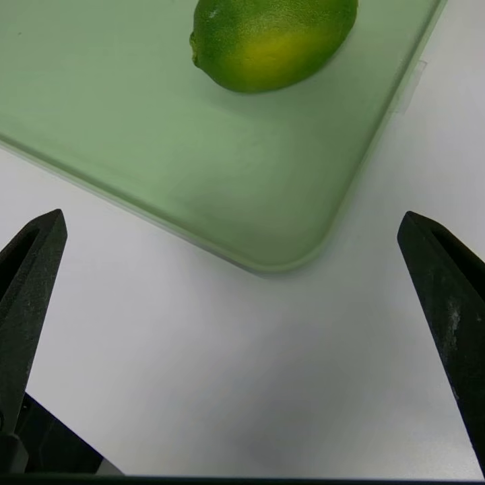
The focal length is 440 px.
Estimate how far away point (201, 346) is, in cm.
25.4
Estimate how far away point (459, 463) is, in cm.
19.9
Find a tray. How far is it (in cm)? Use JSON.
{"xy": [65, 76], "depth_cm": 32.2}
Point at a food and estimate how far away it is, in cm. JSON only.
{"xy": [265, 41], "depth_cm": 20.9}
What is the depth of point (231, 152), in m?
0.264
